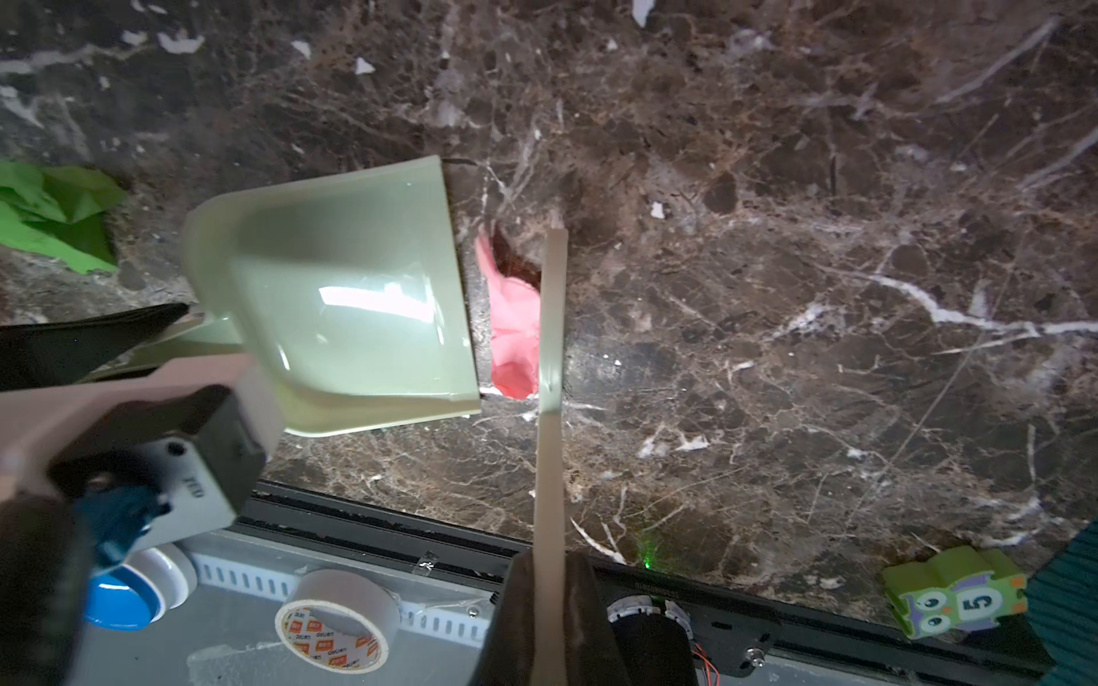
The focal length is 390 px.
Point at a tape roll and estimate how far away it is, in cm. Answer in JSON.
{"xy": [345, 644], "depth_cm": 33.8}
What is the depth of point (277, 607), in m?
0.34
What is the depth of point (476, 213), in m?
0.20
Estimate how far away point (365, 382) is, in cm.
24.2
